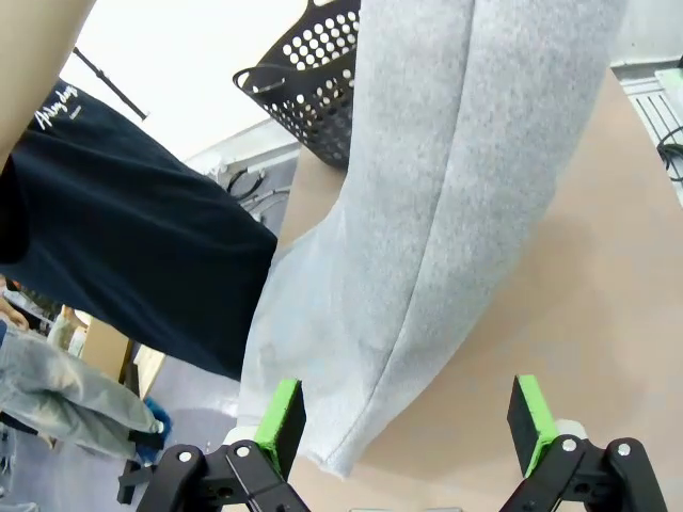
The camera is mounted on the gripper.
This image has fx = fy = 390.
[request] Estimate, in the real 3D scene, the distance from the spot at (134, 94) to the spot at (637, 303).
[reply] 2494 millimetres
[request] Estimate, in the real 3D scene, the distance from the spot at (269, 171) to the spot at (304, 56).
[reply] 1794 millimetres
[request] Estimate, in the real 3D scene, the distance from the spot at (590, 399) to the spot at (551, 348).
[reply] 67 millimetres
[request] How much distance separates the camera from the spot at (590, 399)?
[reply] 290 millimetres
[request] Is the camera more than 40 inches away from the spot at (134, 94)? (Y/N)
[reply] Y
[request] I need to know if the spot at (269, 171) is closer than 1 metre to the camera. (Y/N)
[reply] N
